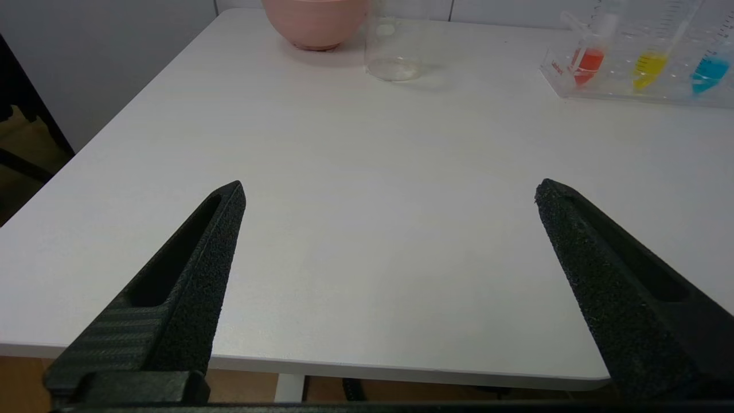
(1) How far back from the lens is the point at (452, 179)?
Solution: 0.326 m
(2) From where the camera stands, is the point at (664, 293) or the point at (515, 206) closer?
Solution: The point at (664, 293)
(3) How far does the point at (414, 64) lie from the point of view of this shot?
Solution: 0.455 m
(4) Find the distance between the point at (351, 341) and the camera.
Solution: 0.216 m
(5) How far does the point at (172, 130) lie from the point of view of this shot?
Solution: 0.364 m
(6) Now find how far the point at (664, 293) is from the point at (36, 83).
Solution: 1.032 m
